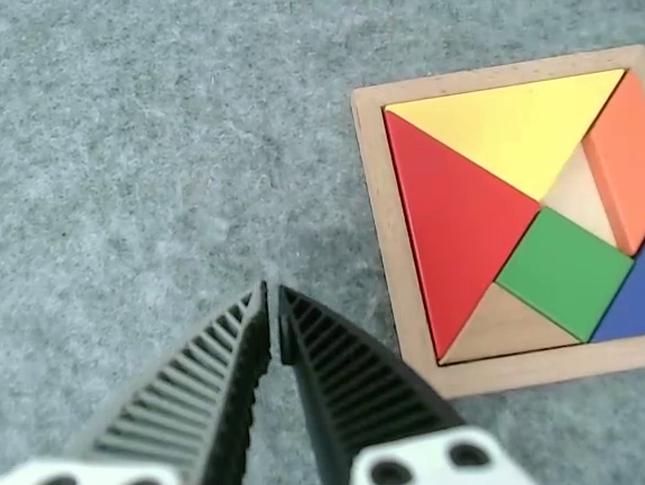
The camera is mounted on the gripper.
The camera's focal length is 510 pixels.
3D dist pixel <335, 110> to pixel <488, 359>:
4.0 in.
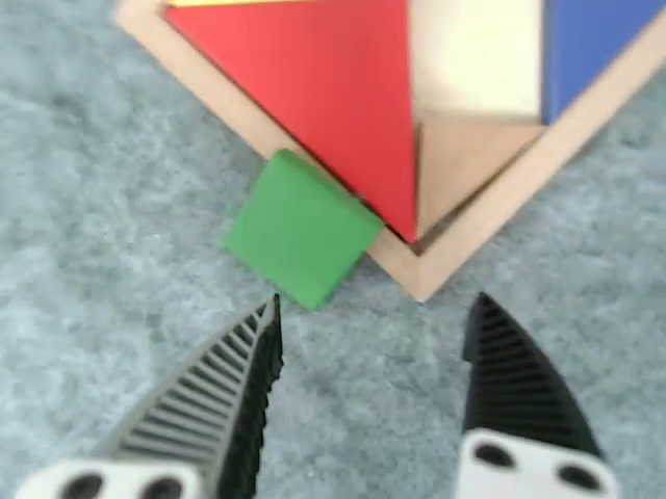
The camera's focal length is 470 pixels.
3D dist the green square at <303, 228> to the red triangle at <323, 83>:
1.5 in.
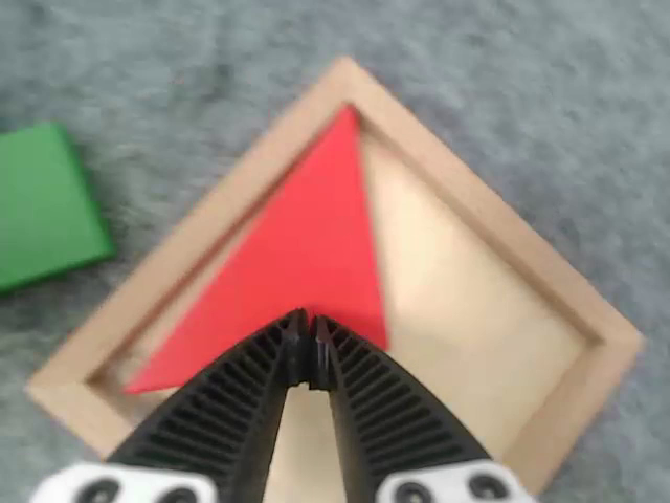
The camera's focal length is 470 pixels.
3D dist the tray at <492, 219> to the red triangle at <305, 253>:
2.3 in.
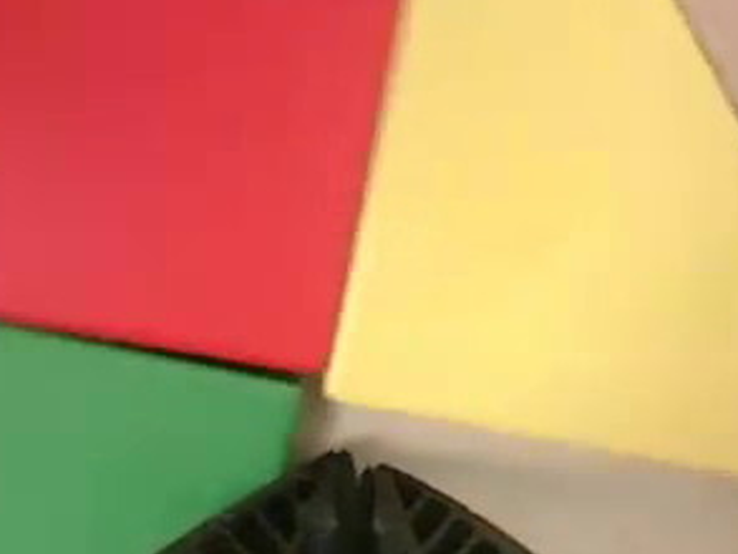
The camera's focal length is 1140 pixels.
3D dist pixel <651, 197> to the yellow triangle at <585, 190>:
0.3 in.
